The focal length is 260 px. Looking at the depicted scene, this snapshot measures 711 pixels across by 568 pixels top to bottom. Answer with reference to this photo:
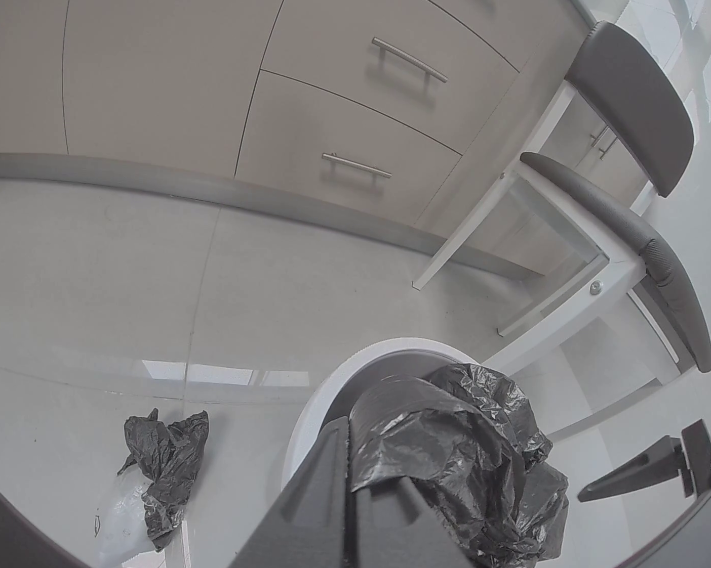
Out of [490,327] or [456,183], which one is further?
[490,327]

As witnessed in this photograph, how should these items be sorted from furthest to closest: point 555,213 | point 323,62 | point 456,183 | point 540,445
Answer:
point 456,183 > point 555,213 > point 323,62 > point 540,445

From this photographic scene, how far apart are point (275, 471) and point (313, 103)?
23.18 inches

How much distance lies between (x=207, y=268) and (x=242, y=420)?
0.288 meters

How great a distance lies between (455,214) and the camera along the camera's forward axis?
68.0cm

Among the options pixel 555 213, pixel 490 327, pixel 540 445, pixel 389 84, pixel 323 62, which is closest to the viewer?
pixel 540 445

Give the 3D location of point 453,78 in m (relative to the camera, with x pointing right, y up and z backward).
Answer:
(0.189, 0.389, -0.402)

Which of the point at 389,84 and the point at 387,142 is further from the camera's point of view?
the point at 387,142

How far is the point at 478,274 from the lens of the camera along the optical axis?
0.963 m

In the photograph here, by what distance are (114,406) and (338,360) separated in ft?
1.188

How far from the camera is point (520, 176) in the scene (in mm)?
441

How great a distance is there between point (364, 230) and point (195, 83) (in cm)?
53.5

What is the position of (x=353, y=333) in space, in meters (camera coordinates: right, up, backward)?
(-0.003, -0.099, -0.517)

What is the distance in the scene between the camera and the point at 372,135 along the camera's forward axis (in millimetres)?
478

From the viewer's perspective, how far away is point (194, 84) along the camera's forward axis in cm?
32.9

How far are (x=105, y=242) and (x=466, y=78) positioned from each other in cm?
76.4

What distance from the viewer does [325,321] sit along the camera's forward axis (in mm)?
505

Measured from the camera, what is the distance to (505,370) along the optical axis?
0.291 metres

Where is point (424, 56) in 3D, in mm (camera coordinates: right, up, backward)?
(125, 401, -367)

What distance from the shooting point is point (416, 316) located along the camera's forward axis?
2.086 ft

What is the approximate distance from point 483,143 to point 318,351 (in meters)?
0.572

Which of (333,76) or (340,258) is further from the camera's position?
(340,258)

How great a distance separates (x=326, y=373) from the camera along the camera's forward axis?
43.6cm
